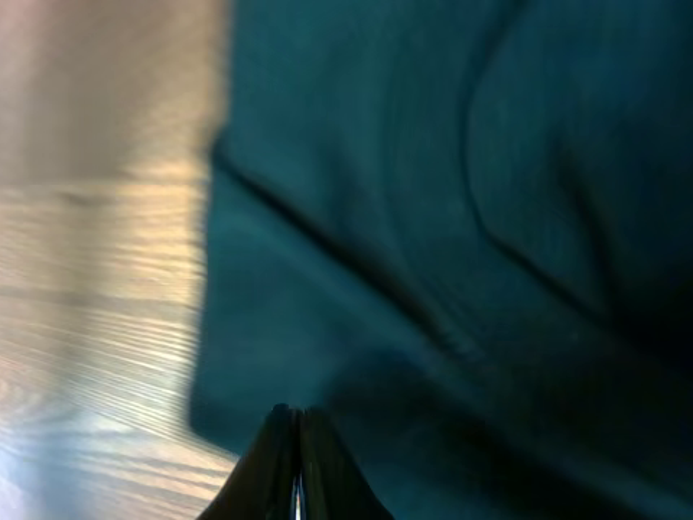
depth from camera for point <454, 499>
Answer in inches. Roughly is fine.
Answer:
7
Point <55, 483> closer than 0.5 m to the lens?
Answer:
yes
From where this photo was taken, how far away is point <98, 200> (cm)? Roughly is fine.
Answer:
26
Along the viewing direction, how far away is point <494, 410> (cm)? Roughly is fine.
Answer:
17
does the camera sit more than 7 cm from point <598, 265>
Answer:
yes
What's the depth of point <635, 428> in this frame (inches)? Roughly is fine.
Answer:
6
